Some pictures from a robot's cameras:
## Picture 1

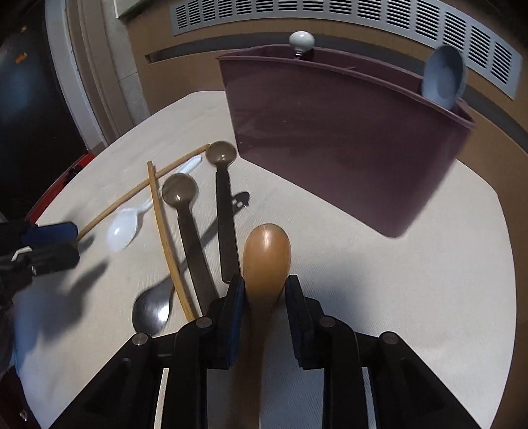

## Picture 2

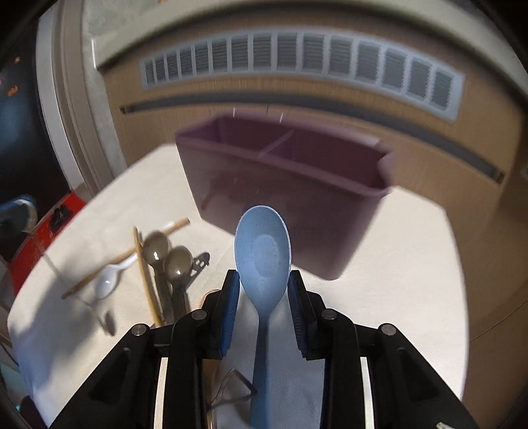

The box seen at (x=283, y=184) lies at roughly 5.1 inches from the camera.
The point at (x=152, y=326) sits 5.5 inches from the camera.
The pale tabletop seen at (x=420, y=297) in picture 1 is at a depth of 4.2 inches.
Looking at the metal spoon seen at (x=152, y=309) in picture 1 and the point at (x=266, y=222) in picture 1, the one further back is the point at (x=266, y=222) in picture 1.
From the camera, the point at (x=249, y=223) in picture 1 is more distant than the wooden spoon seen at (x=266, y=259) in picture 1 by 1.4 inches.
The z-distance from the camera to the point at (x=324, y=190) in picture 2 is 4.5 inches.
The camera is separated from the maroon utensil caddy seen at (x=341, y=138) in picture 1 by 4.6 inches.
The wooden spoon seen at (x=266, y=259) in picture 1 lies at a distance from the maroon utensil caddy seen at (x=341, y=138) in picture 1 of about 3.4 inches.
